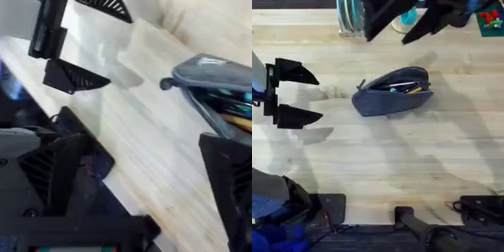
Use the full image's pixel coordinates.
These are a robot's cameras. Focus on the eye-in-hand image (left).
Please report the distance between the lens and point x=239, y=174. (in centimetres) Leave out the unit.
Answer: 13.2
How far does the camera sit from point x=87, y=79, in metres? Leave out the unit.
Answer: 0.420
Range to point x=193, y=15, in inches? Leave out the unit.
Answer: 16.5
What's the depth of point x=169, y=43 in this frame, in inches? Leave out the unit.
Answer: 17.9
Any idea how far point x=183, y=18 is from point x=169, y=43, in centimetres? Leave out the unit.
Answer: 4.7
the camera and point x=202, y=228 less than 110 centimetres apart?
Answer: Yes.
